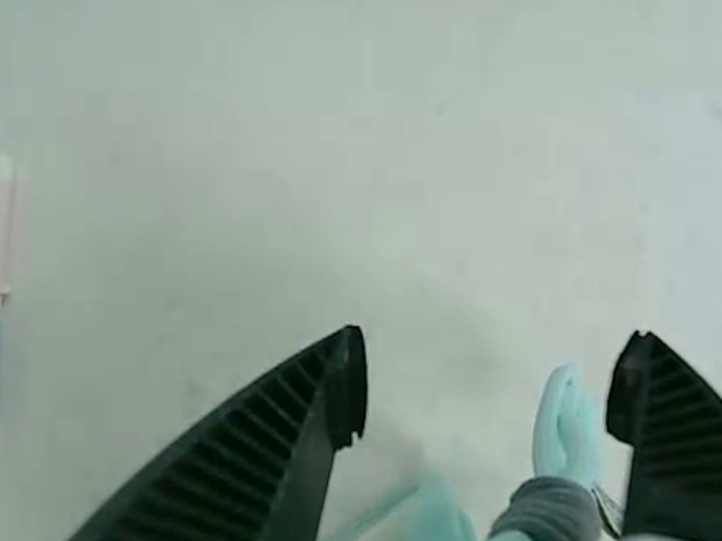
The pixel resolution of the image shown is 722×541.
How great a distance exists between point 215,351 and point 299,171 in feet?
0.27

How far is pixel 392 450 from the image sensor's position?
0.28m

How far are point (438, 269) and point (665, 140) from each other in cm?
10.7

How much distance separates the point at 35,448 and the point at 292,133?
6.35 inches

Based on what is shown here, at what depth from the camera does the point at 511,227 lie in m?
0.29

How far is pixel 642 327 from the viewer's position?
0.28 metres

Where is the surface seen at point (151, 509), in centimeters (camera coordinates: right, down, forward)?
(-2.4, 2.8, 8.9)

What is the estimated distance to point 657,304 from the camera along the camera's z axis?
0.28 m

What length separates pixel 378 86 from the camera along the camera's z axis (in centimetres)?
31.6

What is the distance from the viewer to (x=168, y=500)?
9.0 centimetres

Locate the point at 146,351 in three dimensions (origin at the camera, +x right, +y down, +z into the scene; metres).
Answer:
(-0.085, 0.032, 0.304)

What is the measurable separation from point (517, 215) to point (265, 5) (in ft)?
0.48

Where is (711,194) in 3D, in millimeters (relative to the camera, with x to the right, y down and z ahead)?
(139, -30, 285)

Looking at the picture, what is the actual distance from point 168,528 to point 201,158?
250 millimetres

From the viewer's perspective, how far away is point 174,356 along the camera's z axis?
0.30 meters

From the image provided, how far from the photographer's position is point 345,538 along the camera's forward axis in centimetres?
27.5

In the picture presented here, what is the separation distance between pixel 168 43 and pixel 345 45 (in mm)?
79

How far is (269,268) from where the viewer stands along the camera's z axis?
1.000 feet
